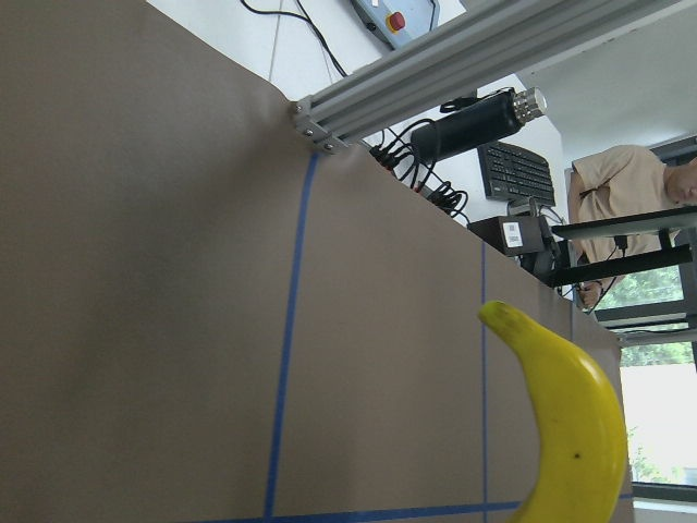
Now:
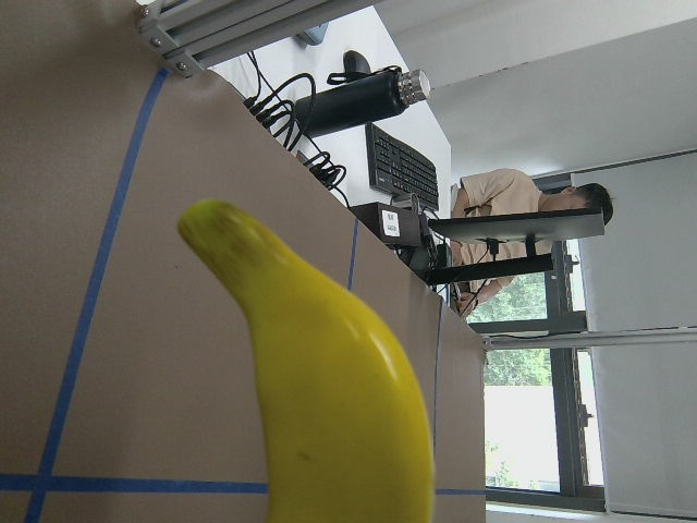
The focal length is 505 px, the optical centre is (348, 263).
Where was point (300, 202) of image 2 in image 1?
[432, 239]
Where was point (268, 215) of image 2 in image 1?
[407, 259]
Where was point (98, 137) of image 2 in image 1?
[275, 227]
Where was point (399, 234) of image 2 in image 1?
[521, 244]
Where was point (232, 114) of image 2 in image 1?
[371, 177]
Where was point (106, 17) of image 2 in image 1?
[268, 122]
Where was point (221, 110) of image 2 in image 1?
[360, 173]
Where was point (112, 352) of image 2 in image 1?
[305, 408]
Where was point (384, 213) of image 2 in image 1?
[506, 225]
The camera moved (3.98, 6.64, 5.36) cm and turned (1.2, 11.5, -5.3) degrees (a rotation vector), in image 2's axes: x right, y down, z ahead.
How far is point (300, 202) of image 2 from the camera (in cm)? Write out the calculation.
Same point in image 1: (432, 239)
Lens distortion: small
Without the rotation = (432, 239) rotated by (-1.2, -11.5, 5.3) degrees = (331, 253)
Parallax in y = 253 - 202 = 51 px
Pixels from centre = 253 - 263 = -10 px
Depth = (focal length * move down - pixels from centre * move ahead) / parallax = (505 * 6.64 - (-10) * 5.36) / 51 = (3353.2 - (-53.6)) / 51 = 3406.8 / 51 = 66.8 cm
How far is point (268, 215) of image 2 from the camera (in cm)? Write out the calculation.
Same point in image 1: (407, 259)
Lens distortion: small
Without the rotation = (407, 259) rotated by (-1.2, -11.5, 5.3) degrees = (305, 270)
Parallax in y = 270 - 215 = 55 px
Pixels from centre = 270 - 263 = 7 px
Depth = (focal length * move down - pixels from centre * move ahead) / parallax = (505 * 6.64 - 7 * 5.36) / 55 = (3353.2 - 37.52) / 55 = 3315.68 / 55 = 60.3 cm
